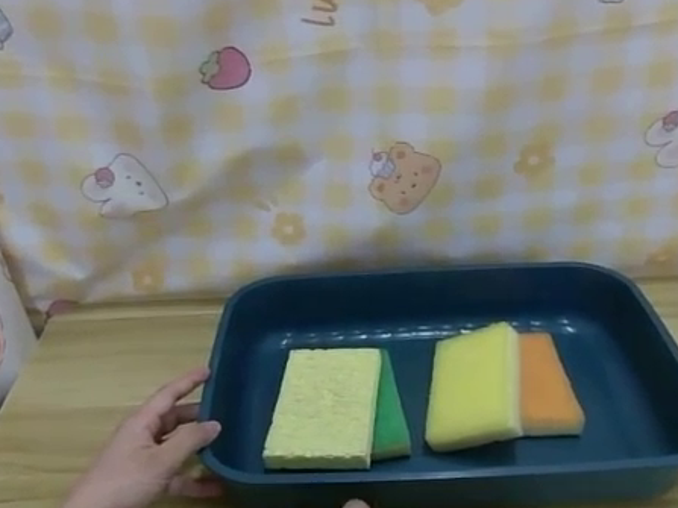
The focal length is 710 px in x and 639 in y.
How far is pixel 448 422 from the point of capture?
508mm

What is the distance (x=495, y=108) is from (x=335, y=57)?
13.7 cm

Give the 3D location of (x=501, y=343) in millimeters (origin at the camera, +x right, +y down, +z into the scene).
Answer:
(127, 78, 547)

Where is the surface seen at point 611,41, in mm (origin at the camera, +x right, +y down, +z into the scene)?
(211, -182, 560)

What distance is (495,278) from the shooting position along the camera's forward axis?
66.4 cm

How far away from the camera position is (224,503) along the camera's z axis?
1.572 ft

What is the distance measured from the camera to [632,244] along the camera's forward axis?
2.186 ft

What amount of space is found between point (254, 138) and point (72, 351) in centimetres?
31.9

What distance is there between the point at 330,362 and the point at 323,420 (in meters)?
0.061

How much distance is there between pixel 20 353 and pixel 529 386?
0.445 metres

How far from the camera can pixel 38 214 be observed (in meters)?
0.640

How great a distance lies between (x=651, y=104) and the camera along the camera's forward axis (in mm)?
596

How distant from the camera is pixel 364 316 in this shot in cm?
66.6

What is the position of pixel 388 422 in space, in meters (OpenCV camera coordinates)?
(0.038, 0.143, 0.530)

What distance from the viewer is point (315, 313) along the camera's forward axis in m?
0.638

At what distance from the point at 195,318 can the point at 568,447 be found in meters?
0.385

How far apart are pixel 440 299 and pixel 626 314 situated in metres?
0.171

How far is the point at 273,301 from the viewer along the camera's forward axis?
59.9 centimetres
